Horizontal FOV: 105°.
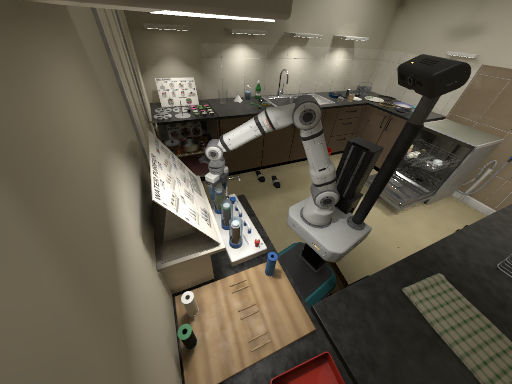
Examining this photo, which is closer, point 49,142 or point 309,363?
point 49,142

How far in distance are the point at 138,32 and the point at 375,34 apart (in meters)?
3.23

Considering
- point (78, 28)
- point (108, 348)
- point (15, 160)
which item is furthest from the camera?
point (78, 28)

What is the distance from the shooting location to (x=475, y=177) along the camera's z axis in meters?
2.47

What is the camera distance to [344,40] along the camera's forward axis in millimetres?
2830

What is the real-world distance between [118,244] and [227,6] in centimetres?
39.1

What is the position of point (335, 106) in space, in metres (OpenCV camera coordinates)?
(1.086, -1.168, 2.692)

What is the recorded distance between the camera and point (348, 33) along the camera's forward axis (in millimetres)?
2791

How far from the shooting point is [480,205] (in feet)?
8.21

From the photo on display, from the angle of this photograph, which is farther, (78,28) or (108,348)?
(78,28)

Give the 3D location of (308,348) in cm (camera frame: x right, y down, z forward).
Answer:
(17.2, 51.2, 64.4)

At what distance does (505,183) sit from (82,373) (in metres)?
3.70

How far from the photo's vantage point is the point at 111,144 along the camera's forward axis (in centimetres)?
46.3

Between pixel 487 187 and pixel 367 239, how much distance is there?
1.79 metres

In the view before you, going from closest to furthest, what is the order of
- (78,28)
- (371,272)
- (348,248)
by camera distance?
(78,28) → (348,248) → (371,272)

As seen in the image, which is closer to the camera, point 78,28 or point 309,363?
point 78,28

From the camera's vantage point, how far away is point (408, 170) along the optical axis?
281.9 cm

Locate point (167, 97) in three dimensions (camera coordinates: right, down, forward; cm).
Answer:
(-100.9, -107.8, 224.7)

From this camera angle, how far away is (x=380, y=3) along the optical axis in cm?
271.2

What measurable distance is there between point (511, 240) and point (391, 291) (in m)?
0.86

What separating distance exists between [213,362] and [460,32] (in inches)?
154.32

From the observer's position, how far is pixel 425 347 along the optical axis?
0.67 metres

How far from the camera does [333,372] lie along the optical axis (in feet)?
1.96
